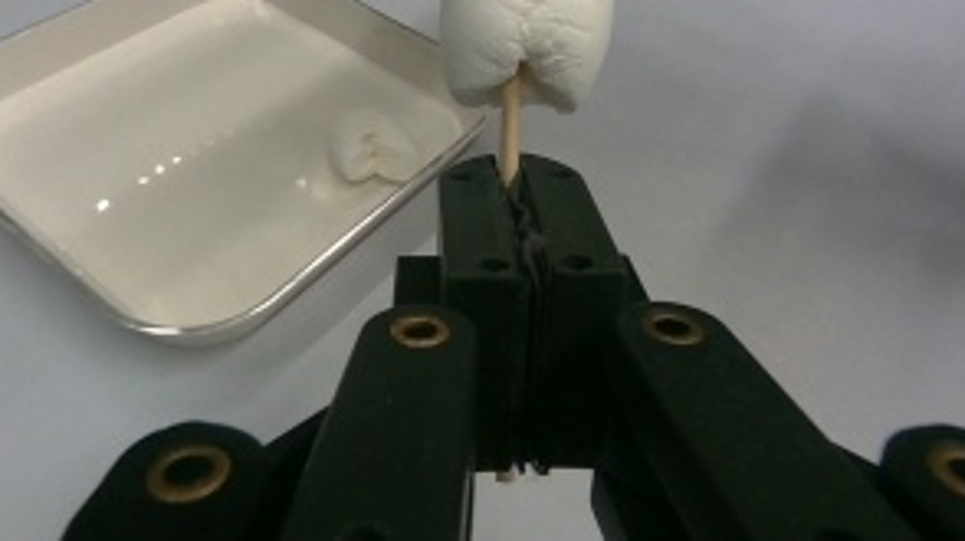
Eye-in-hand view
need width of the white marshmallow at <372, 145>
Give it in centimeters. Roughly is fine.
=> 3 centimeters
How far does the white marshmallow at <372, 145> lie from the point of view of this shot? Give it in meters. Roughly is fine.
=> The depth is 0.25 meters.
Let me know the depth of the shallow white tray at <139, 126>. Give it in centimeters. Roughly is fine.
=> It's about 25 centimeters away.
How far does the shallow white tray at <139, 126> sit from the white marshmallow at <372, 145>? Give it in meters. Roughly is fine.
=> 0.08 meters
